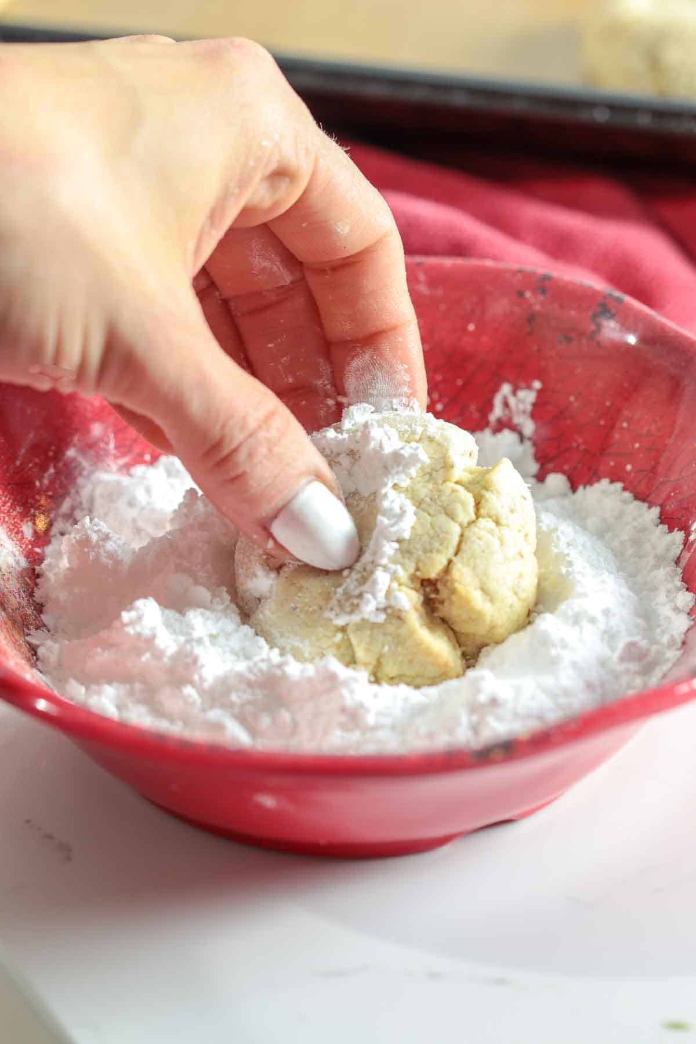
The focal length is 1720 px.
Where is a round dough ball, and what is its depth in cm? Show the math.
Position in the image: (406, 555)
Edges: (291, 653), (510, 464)
Size in the image = sqrt((510 - 291)^2 + (653 - 464)^2) = 289 px
Real size ≈ 4.6 cm
Depth = focal length * real size / size in the image = 1720 * 4.6 / 289 = 27.4 cm
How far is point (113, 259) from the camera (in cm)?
23.4
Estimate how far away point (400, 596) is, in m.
0.267
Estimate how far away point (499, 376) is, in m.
0.343
